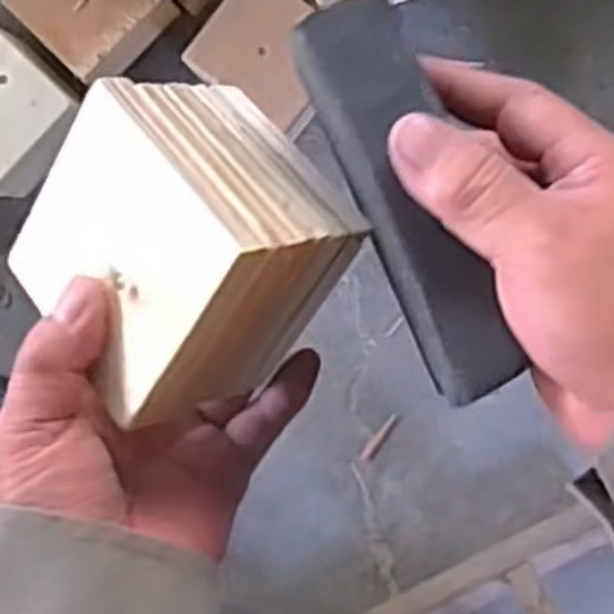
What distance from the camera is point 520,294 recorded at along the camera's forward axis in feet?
1.03

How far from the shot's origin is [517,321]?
0.32 meters

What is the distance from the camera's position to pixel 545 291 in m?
0.31

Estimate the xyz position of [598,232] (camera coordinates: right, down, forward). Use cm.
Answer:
(9.0, -2.3, 30.6)

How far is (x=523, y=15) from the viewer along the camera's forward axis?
738 millimetres

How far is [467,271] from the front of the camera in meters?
0.33

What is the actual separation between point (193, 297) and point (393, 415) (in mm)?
460

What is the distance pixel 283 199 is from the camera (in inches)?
13.57

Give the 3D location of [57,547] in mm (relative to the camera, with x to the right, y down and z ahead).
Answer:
(-84, 80, 338)

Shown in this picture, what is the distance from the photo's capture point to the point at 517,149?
1.141ft

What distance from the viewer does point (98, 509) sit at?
35.5cm

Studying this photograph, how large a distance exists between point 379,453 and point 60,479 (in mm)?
443

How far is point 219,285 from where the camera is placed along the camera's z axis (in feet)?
1.03

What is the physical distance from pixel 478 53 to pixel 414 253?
459 millimetres

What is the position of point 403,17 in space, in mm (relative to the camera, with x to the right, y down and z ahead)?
(76, -228, 758)

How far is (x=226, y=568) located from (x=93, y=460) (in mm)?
441
